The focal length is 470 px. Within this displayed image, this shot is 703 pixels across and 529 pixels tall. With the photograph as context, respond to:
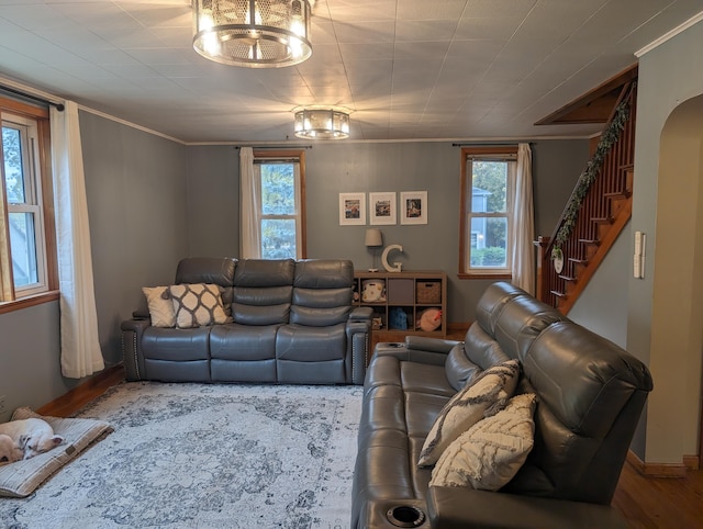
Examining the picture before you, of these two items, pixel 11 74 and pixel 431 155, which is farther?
pixel 431 155

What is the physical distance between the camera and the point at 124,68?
9.66ft

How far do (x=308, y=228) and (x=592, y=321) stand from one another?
362cm

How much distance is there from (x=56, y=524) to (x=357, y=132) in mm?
4363

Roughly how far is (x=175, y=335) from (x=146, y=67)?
2.23 meters

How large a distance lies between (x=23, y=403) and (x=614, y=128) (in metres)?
4.60

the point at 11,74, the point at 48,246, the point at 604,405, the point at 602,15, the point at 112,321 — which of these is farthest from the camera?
the point at 112,321

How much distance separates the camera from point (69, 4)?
2045mm

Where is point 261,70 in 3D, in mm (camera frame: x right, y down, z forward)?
(-559, -1211, 2961)

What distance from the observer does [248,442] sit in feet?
10.1

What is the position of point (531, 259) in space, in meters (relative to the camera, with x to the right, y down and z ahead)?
(2.19, -0.06, 5.78)

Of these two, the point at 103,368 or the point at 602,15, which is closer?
the point at 602,15

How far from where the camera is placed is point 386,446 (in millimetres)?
2064

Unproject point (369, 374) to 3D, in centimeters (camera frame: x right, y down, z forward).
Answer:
(12, 72, 311)

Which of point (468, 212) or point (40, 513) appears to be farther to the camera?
point (468, 212)

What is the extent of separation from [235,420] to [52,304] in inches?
66.2

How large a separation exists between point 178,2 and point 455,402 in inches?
80.6

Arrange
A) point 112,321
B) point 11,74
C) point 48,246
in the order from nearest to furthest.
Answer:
point 11,74 → point 48,246 → point 112,321

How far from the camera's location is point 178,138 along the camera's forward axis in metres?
5.77

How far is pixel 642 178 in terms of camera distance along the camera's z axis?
269 centimetres

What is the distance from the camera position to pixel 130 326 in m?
4.17

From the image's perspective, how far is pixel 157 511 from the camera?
236cm

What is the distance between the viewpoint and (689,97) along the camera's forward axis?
7.49ft
